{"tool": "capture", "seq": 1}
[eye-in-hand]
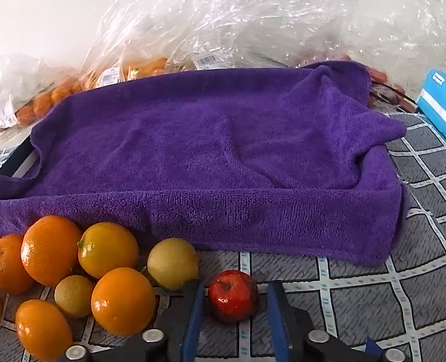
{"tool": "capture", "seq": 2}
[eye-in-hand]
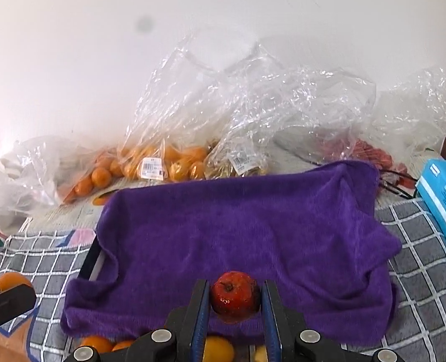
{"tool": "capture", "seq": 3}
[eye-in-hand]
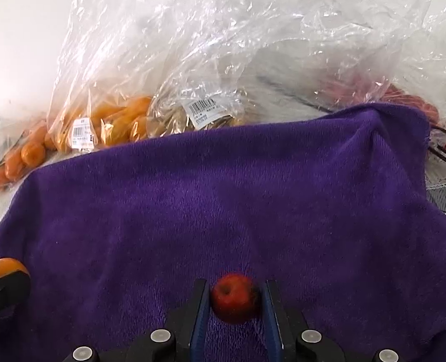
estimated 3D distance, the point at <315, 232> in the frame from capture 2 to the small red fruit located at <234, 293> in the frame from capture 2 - 213 millimetres
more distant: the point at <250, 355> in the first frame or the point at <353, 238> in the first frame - the point at <353, 238> in the first frame
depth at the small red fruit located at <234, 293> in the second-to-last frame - 104 millimetres
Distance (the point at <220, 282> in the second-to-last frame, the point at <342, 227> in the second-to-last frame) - 225 millimetres
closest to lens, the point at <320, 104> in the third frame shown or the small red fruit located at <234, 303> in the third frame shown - the small red fruit located at <234, 303> in the third frame shown
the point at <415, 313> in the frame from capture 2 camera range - 172 millimetres
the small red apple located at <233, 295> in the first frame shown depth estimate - 102 millimetres
